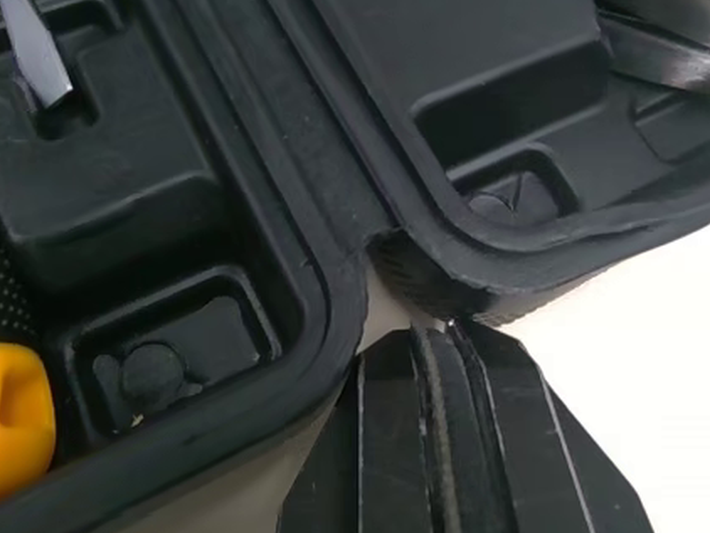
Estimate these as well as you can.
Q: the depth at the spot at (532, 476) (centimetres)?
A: 6.1
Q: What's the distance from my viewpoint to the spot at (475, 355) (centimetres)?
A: 8.2
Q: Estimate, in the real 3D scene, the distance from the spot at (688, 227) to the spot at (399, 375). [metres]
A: 0.048
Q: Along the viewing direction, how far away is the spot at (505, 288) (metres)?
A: 0.084
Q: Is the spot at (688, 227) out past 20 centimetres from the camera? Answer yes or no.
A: No.
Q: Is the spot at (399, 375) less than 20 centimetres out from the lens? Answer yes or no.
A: Yes.
